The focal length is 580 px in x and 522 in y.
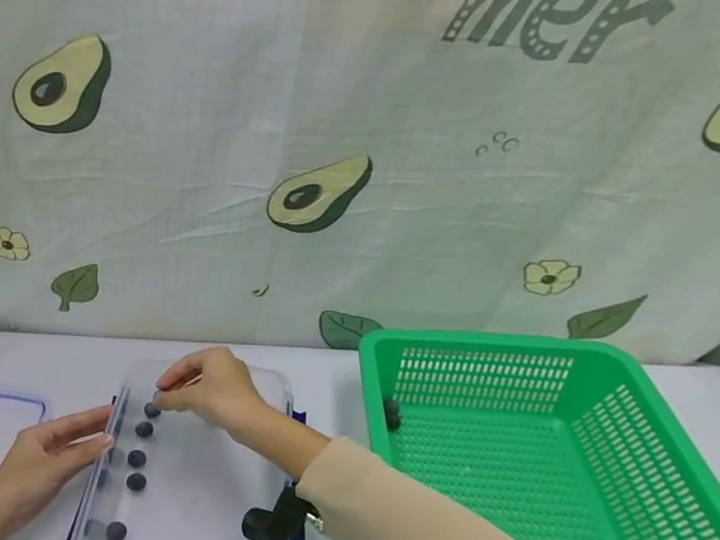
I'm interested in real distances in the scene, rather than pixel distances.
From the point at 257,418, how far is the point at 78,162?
33.6cm

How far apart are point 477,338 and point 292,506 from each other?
312 mm

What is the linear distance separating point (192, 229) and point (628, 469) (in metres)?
0.481

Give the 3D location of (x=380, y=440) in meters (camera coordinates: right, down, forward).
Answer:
(0.017, 0.172, 0.551)

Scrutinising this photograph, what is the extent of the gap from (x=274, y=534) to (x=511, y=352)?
13.79 inches

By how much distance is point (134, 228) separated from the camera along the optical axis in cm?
58.9

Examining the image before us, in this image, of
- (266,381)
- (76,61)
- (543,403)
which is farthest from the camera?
(543,403)

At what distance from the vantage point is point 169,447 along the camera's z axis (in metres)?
0.593

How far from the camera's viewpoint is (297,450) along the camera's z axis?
0.443 metres

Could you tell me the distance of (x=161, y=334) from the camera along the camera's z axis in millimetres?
716

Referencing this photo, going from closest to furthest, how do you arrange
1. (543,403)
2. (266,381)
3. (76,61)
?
(76,61) → (266,381) → (543,403)

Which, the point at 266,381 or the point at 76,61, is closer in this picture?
the point at 76,61

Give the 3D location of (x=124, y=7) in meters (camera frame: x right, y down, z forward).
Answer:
(-0.188, -0.242, 0.451)

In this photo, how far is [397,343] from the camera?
65.5 centimetres

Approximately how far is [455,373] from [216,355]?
0.930ft

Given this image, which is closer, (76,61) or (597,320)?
(76,61)

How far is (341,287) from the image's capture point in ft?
2.253

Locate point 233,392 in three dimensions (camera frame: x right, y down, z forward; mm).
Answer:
(-101, 113, 471)

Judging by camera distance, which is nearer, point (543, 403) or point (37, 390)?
point (37, 390)

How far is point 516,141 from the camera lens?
1.917ft

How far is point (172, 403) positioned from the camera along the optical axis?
1.629 ft

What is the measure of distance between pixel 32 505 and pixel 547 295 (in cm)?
59.0

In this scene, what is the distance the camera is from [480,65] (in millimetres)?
519
